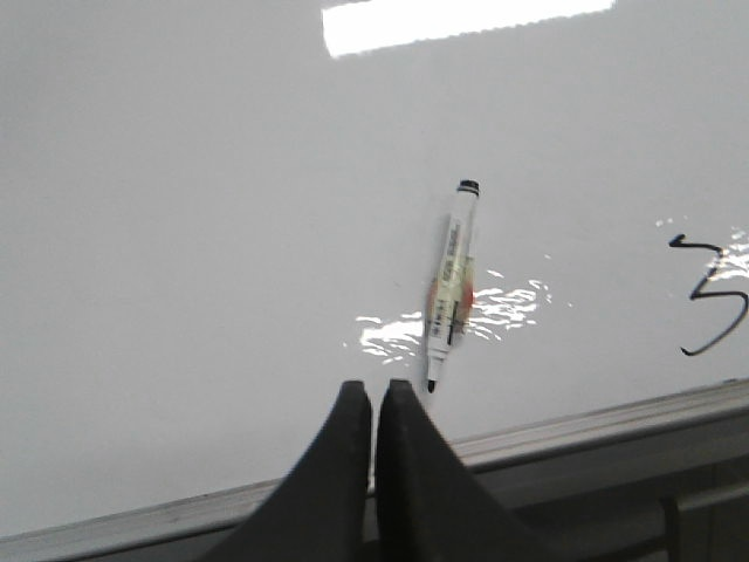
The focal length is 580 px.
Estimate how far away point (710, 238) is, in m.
0.41
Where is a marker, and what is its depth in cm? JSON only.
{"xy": [451, 297], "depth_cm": 36.1}
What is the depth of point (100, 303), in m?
0.37
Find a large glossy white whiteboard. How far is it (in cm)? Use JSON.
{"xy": [227, 193], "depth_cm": 39.0}
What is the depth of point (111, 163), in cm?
38.9
